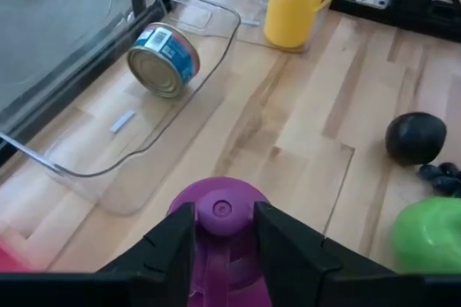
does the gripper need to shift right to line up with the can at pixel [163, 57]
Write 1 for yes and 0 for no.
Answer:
0
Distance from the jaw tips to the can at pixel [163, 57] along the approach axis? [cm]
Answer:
24.7
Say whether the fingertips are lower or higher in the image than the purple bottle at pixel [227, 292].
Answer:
higher
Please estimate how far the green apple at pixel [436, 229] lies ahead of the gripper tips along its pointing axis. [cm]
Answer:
9.8
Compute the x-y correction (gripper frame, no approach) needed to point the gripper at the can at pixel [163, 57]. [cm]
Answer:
left 5.2 and up 5.5
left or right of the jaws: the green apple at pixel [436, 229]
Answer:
right
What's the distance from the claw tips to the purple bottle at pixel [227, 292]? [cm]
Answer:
2.8
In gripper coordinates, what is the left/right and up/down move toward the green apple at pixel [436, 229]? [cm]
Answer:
right 17.8 and down 7.2
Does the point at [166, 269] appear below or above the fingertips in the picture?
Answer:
below
